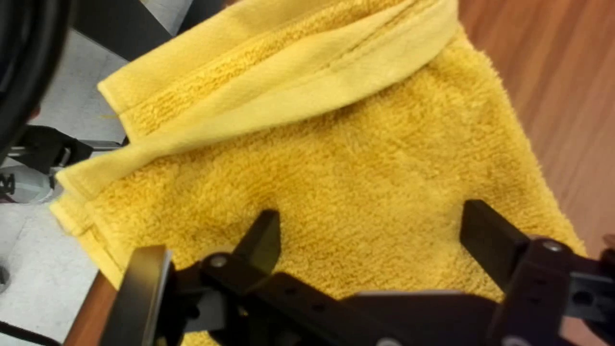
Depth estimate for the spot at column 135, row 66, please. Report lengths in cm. 14.4
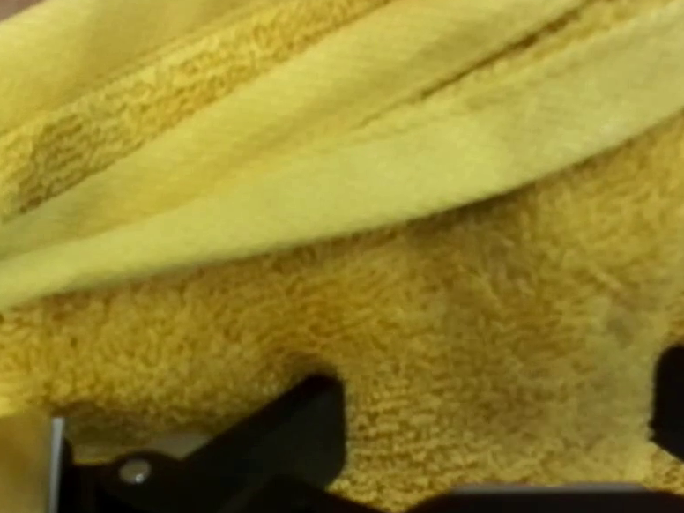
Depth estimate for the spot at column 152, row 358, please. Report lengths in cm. 13.7
